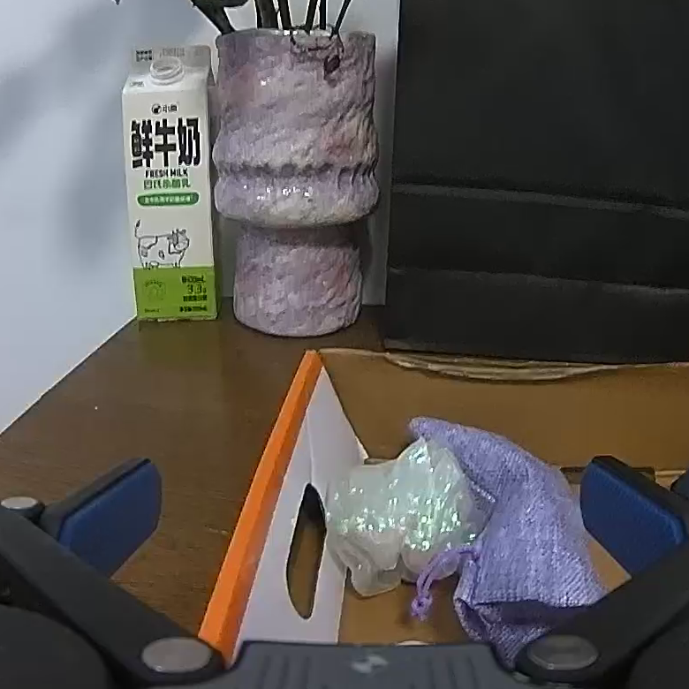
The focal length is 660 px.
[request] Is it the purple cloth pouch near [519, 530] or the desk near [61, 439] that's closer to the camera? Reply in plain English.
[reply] Of the purple cloth pouch near [519, 530] and the desk near [61, 439], the one in front from the camera's view is the purple cloth pouch.
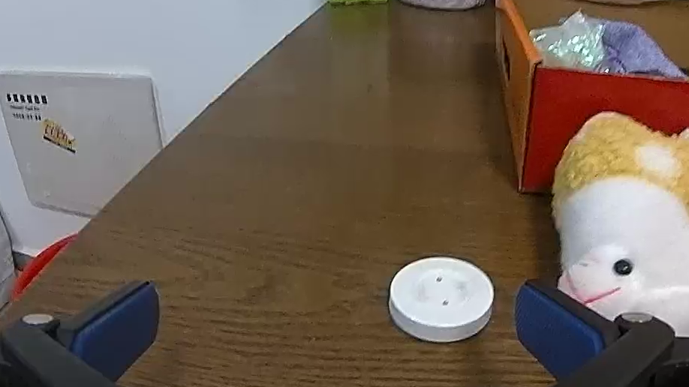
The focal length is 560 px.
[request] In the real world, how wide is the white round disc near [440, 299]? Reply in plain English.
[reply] The white round disc near [440, 299] is approximately 4.1 cm in width.
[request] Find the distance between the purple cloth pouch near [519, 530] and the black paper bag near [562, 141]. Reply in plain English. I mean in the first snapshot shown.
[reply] A string stretched from the purple cloth pouch near [519, 530] to the black paper bag near [562, 141] would measure 31.7 cm.
